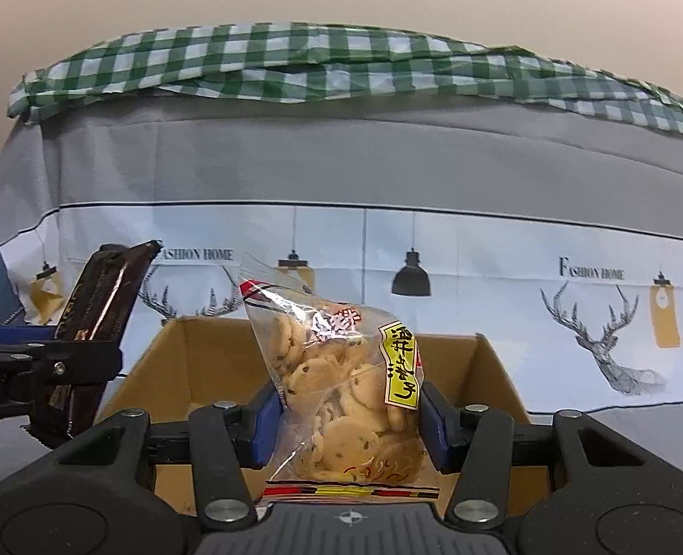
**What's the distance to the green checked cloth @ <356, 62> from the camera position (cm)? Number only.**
56.3

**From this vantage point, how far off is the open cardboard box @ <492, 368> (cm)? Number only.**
32.6

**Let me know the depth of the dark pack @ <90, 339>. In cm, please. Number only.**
16.7

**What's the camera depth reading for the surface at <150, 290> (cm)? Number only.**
59.3

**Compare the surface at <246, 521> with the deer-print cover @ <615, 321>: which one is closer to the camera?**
surface at <246, 521>

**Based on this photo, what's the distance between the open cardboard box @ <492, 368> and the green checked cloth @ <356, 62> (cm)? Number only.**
46.6

